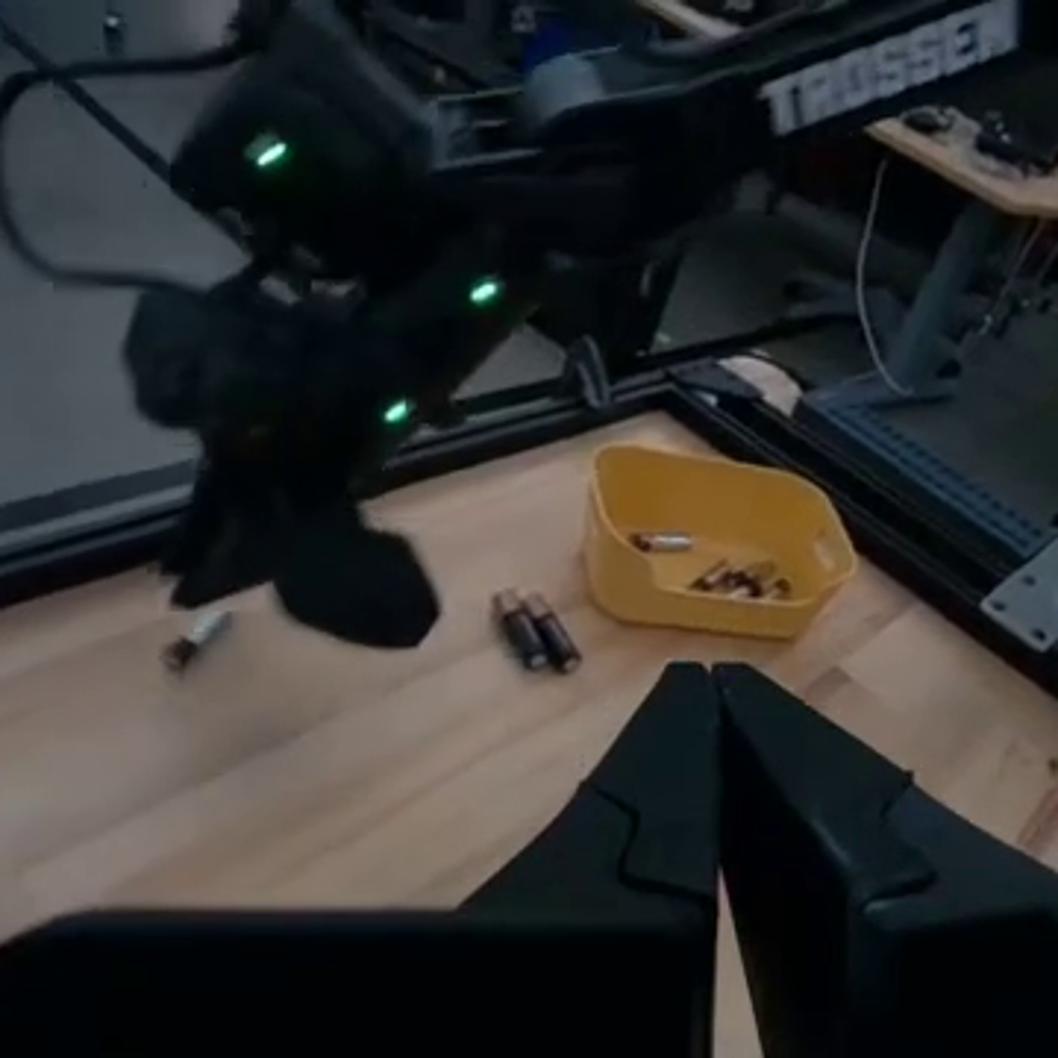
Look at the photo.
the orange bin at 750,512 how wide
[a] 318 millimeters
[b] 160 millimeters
[b]
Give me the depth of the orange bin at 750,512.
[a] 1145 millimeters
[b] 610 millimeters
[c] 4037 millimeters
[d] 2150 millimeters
[b]
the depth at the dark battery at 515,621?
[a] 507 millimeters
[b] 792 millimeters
[a]
